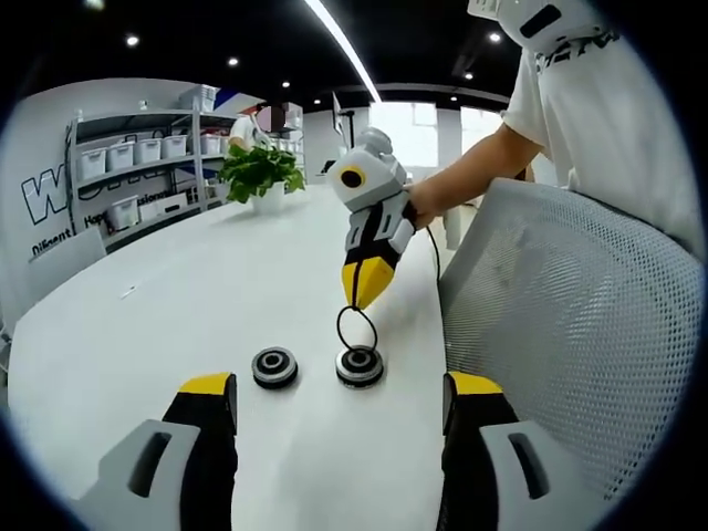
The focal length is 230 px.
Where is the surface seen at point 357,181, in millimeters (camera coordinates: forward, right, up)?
(245, 6, 97)

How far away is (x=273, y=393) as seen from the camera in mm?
184

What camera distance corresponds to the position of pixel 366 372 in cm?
18.9

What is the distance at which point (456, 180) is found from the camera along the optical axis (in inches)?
12.27

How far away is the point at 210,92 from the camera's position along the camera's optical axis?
1.78 metres

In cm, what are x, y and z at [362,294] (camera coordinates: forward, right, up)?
(20.5, 0.9, -2.1)

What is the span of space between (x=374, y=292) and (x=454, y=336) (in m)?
0.16

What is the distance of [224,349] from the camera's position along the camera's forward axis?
232 mm

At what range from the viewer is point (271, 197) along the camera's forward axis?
856 millimetres

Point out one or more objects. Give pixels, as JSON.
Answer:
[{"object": "wall lettering", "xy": [44, 194]}]

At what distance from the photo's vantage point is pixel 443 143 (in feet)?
15.22

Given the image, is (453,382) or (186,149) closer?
(453,382)

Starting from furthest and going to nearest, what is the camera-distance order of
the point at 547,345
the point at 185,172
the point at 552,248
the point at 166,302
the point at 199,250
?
the point at 185,172 → the point at 199,250 → the point at 166,302 → the point at 552,248 → the point at 547,345

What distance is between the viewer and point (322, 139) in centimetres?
512.2

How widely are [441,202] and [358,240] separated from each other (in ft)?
0.52

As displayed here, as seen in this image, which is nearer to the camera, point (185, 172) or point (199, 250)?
point (199, 250)

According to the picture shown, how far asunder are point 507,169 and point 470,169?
6.6 cm

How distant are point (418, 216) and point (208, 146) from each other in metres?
2.74
